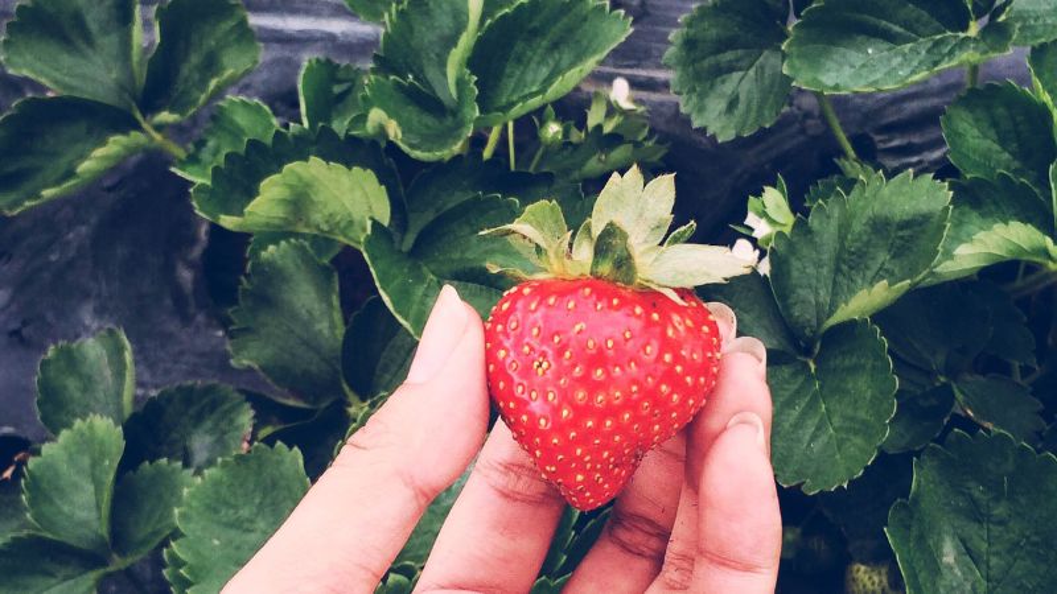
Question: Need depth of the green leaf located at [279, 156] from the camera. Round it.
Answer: 35 centimetres.

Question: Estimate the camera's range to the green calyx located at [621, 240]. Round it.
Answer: 28 centimetres.

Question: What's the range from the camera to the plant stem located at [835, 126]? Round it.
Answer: 38 centimetres.

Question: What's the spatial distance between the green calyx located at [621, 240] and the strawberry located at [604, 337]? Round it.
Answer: 2 centimetres.

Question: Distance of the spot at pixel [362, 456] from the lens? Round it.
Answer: 29 centimetres.

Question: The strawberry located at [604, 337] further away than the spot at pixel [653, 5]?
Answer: No.

